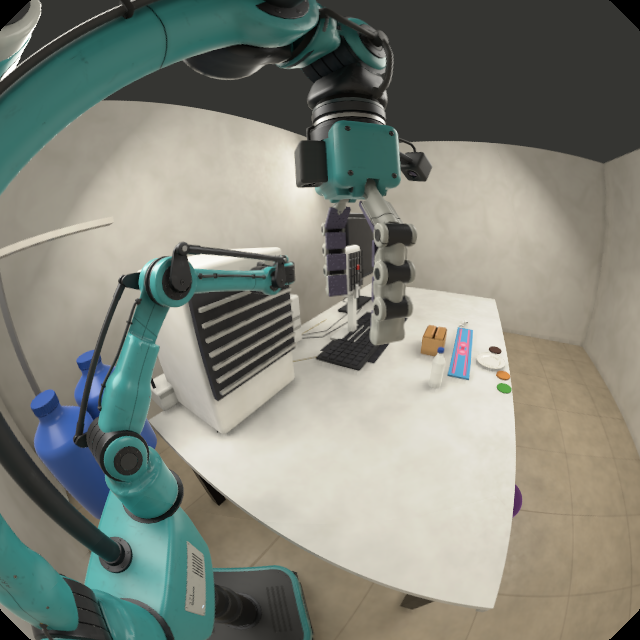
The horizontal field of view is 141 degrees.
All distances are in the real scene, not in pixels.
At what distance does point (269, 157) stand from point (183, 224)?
53.51 inches

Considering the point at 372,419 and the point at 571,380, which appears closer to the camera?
the point at 372,419

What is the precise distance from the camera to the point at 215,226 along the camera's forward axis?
2184mm

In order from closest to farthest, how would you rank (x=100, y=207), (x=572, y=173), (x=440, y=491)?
(x=440, y=491) < (x=100, y=207) < (x=572, y=173)

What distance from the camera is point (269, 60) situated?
0.121 meters

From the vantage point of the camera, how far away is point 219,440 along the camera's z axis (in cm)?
97.4

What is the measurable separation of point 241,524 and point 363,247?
7.716 ft

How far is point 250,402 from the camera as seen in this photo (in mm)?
1112

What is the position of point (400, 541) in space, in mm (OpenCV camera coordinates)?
(237, 651, 543)

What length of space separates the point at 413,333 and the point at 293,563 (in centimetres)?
171.8

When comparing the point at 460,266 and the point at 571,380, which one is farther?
the point at 460,266

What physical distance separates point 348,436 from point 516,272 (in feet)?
11.628

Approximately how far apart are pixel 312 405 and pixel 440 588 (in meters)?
0.948

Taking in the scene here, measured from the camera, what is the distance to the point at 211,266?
0.840m

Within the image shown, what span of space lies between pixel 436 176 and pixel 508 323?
244.7cm

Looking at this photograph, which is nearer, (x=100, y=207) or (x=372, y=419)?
(x=372, y=419)

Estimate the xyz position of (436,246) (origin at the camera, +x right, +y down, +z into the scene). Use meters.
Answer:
(1.742, -1.099, 3.517)

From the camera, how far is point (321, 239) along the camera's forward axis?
373.5cm

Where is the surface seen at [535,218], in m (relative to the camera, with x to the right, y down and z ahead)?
(2.983, -1.405, 2.531)

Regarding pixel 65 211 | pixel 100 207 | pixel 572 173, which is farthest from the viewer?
pixel 572 173

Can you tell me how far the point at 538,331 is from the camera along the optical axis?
298.6 cm

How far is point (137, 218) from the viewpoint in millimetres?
1532

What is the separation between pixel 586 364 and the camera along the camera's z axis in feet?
7.092
